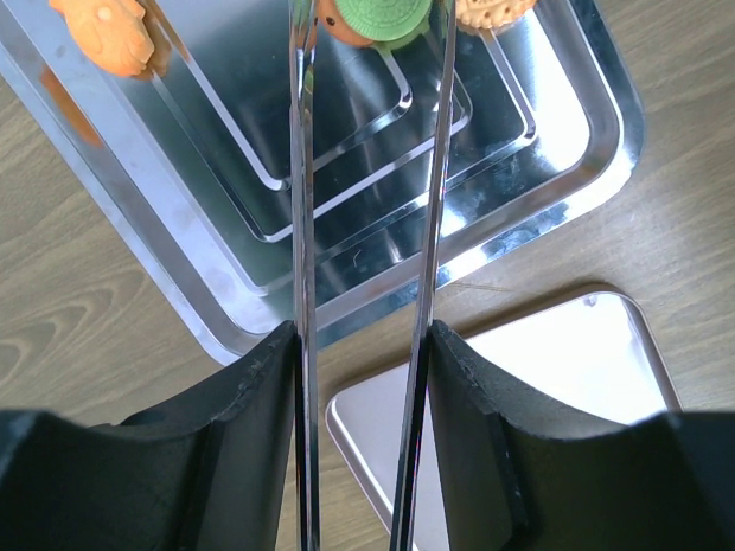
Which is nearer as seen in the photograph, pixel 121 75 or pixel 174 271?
pixel 121 75

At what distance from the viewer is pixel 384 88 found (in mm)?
229

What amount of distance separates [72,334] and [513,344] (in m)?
0.276

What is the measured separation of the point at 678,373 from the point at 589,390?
4.8 centimetres

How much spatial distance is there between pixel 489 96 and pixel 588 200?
7.0cm

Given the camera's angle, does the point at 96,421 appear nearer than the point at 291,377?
No

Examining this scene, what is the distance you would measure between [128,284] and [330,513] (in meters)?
0.202

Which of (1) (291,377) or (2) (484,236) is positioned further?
(2) (484,236)

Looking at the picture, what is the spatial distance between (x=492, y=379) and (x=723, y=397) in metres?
0.242

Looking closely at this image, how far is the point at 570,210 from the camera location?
0.226 meters

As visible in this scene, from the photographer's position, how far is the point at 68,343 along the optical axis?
0.300 meters

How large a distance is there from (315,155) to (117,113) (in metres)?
0.111

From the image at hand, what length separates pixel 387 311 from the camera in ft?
0.828

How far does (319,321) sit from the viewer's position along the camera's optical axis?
0.877ft

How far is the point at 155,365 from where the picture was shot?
11.70 inches

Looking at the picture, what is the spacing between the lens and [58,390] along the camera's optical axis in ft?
1.029

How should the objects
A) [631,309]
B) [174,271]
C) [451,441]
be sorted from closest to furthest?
[451,441]
[631,309]
[174,271]

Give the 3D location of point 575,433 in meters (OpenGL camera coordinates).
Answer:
(0.028, -0.022, -0.063)

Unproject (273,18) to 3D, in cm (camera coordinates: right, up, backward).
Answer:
(-4.6, 12.6, -22.5)

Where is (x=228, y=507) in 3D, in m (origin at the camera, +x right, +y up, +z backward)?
(-0.023, -0.038, -0.076)

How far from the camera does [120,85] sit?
244 mm

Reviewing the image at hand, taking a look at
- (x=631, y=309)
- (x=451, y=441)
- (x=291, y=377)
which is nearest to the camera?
(x=451, y=441)

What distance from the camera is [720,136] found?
0.218 m
